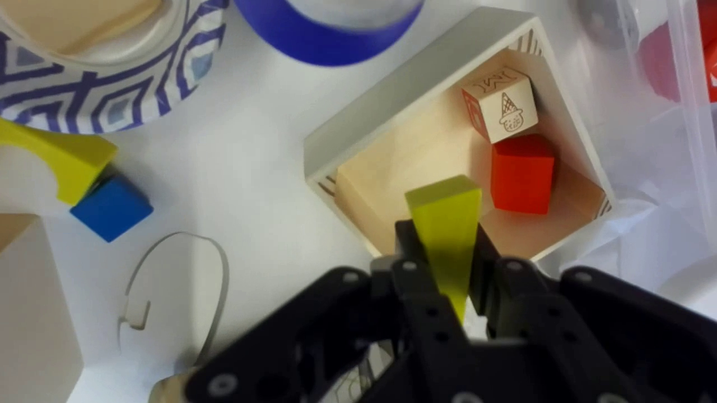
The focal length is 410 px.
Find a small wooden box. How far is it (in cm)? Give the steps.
Location: (401, 141)
Edge pixels: (398, 68), (539, 257)
Size in the image = sqrt((539 - 398)^2 + (257 - 68)^2) = 236 px
Real size: about 14.1 cm
Depth = focal length * real size / size in the image = 410 * 14.1 / 236 = 24.5 cm
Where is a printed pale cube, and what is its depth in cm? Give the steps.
Location: (499, 99)
Edge pixels: (489, 74), (515, 133)
Size in the image = sqrt((515 - 489)^2 + (133 - 74)^2) = 64 px
Real size: about 3.9 cm
Depth = focal length * real size / size in the image = 410 * 3.9 / 64 = 25.0 cm
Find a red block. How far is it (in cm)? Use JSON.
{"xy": [524, 155], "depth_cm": 24.9}
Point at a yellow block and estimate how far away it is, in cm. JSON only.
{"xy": [444, 203], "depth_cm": 14.3}
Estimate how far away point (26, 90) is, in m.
0.20
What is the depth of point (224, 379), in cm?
8.3
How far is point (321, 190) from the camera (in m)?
0.21
